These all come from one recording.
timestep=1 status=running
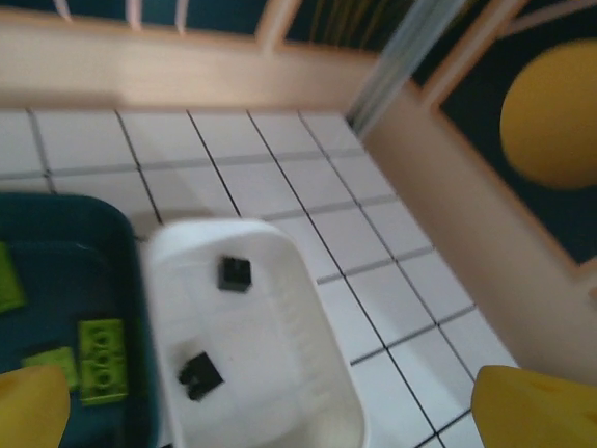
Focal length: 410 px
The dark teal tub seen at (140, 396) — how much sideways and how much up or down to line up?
Left 0.094m, then down 0.171m
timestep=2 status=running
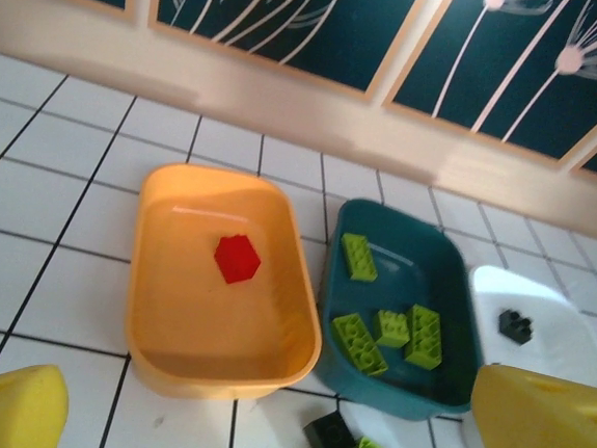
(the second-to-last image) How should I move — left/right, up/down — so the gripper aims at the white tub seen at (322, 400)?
Right 0.054m, then down 0.239m
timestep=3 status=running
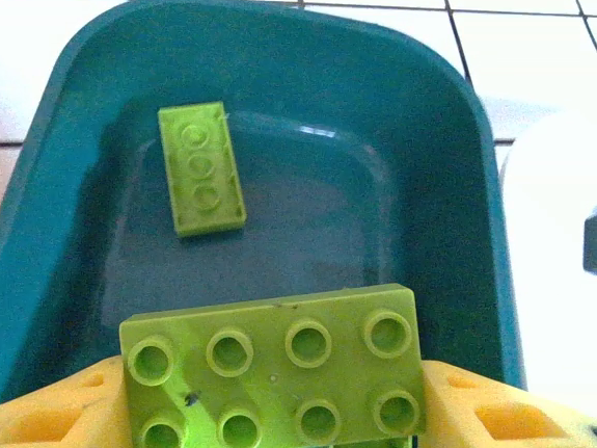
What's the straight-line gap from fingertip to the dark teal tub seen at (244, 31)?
0.143m
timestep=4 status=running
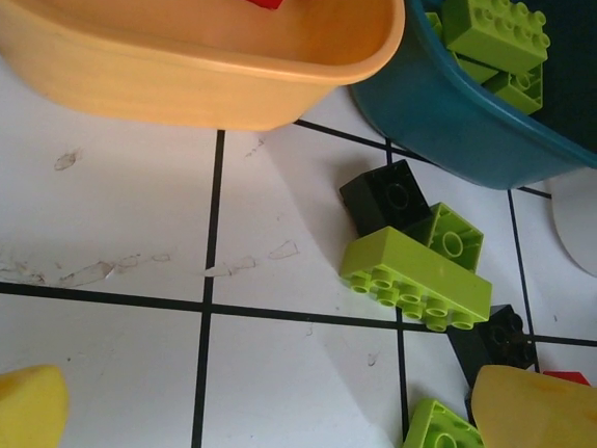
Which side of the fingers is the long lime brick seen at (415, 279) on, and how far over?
Right 0.064m
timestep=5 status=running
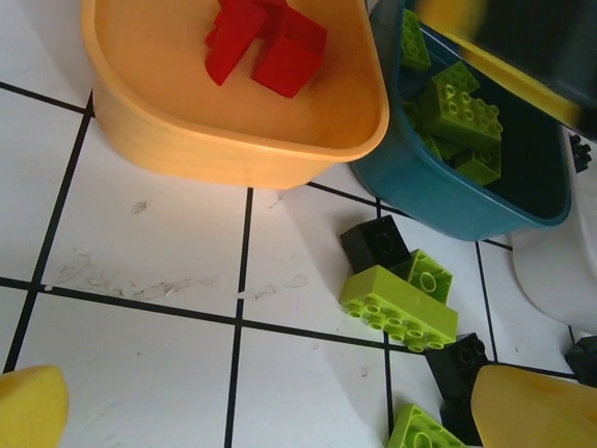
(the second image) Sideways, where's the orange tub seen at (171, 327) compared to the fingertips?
Left 0.088m
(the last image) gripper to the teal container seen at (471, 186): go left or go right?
Right
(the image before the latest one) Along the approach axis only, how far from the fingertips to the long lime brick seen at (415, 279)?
0.081m
